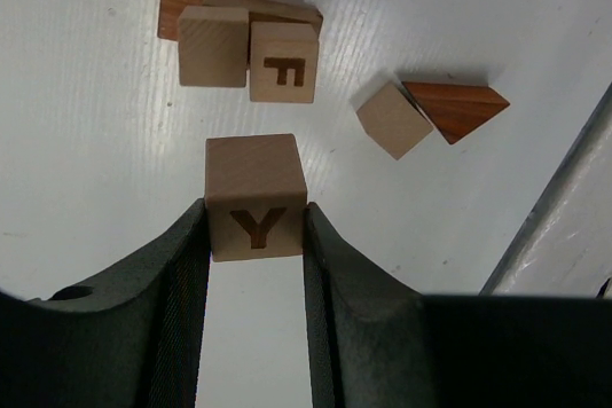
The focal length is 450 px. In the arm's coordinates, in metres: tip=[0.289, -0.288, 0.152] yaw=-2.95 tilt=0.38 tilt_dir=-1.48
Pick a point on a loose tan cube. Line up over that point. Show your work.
Loose tan cube: pixel (394, 119)
Going straight down, the gripper lands at: (257, 209)
Error right in the image: about 0.081 m
Error up in the image: about -0.021 m, after correcting for the viewing angle (in raw pixels, the point is above the landing spot)
Image right, in the arm's axes = (cos(yaw), sin(yaw)) = (cos(-2.95), sin(-2.95)) = (-0.982, -0.190)
Image up, in the arm's axes = (-sin(yaw), cos(yaw)) = (0.190, -0.982)
Move = error right * image right + error up * image up = 0.081 * (-0.982, -0.190) + (-0.021) * (0.190, -0.982) = (-0.084, 0.005) m
Target = tip + move = (0.289, -0.288) + (-0.084, 0.005) = (0.205, -0.283) m
Distance to move = sqrt((-0.084)^2 + 0.005^2) = 0.084 m
Lined up before the move (within 0.02 m)? 0.084 >= 0.02, so no
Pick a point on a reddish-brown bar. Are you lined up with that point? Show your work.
Reddish-brown bar: pixel (170, 7)
Going straight down, the gripper lands at: (257, 209)
Error right in the image: about -0.048 m
Error up in the image: about 0.042 m
Image right, in the arm's axes = (cos(yaw), sin(yaw)) = (cos(-2.95), sin(-2.95)) = (-0.982, -0.190)
Image up, in the arm's axes = (-sin(yaw), cos(yaw)) = (0.190, -0.982)
Move = error right * image right + error up * image up = -0.048 * (-0.982, -0.190) + 0.042 * (0.190, -0.982) = (0.055, -0.032) m
Target = tip + move = (0.289, -0.288) + (0.055, -0.032) = (0.344, -0.320) m
Distance to move = sqrt(0.055^2 + (-0.032)^2) = 0.064 m
Lined up (within 0.02 m)? 0.064 >= 0.02, so no
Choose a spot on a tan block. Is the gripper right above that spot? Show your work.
Tan block: pixel (212, 46)
Going straight down, the gripper lands at: (257, 209)
Error right in the image: about -0.020 m
Error up in the image: about 0.035 m
Image right, in the arm's axes = (cos(yaw), sin(yaw)) = (cos(-2.95), sin(-2.95)) = (-0.982, -0.190)
Image up, in the arm's axes = (-sin(yaw), cos(yaw)) = (0.190, -0.982)
Move = error right * image right + error up * image up = -0.020 * (-0.982, -0.190) + 0.035 * (0.190, -0.982) = (0.026, -0.031) m
Target = tip + move = (0.289, -0.288) + (0.026, -0.031) = (0.315, -0.319) m
Distance to move = sqrt(0.026^2 + (-0.031)^2) = 0.040 m
Lined up (within 0.02 m)? 0.040 >= 0.02, so no
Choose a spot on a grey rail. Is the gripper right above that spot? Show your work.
Grey rail: pixel (570, 211)
Going straight down, the gripper lands at: (257, 209)
Error right in the image: about 0.236 m
Error up in the image: about -0.111 m
Image right, in the arm's axes = (cos(yaw), sin(yaw)) = (cos(-2.95), sin(-2.95)) = (-0.982, -0.190)
Image up, in the arm's axes = (-sin(yaw), cos(yaw)) = (0.190, -0.982)
Move = error right * image right + error up * image up = 0.236 * (-0.982, -0.190) + (-0.111) * (0.190, -0.982) = (-0.253, 0.064) m
Target = tip + move = (0.289, -0.288) + (-0.253, 0.064) = (0.036, -0.224) m
Distance to move = sqrt((-0.253)^2 + 0.064^2) = 0.261 m
Lined up (within 0.02 m)? 0.261 >= 0.02, so no
